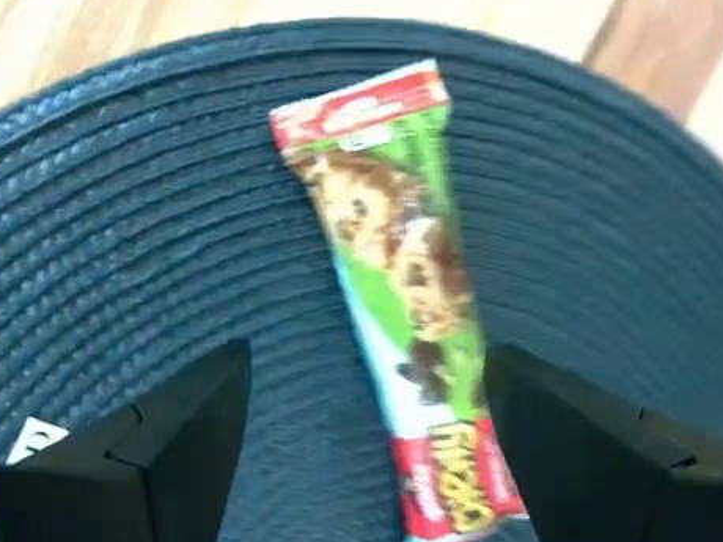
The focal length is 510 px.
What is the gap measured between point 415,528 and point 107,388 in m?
0.094

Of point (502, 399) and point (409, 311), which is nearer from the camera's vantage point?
point (502, 399)

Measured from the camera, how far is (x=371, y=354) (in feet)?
0.450

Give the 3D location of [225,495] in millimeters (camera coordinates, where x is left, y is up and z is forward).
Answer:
(24, -40, 87)

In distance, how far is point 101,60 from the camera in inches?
4.70

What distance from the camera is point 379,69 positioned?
0.138 metres

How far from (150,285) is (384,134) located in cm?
7.1

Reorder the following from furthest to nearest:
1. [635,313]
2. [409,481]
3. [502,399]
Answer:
[635,313] > [409,481] > [502,399]

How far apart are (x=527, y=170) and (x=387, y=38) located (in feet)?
0.183

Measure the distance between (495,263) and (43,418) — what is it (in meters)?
0.130

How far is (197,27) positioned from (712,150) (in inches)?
6.49

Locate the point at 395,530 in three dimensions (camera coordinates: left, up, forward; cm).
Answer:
(-1.0, -7.8, 15.2)

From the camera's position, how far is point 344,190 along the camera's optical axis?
0.129 metres

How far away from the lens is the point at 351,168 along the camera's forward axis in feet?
0.422

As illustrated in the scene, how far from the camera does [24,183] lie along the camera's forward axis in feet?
0.382

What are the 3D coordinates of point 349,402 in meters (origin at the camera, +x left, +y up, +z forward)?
(0.004, -0.038, 0.144)

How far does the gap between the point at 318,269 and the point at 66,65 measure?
7.9 cm

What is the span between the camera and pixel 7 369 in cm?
11.8

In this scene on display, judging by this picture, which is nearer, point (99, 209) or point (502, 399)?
point (502, 399)

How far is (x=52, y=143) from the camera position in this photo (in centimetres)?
11.7

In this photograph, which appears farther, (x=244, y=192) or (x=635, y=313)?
(x=635, y=313)

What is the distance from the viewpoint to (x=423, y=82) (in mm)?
133

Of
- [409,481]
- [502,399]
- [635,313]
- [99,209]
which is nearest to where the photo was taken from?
[502,399]
